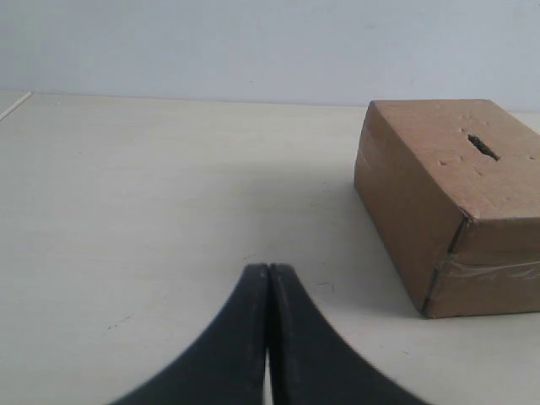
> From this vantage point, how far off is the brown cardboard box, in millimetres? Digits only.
295
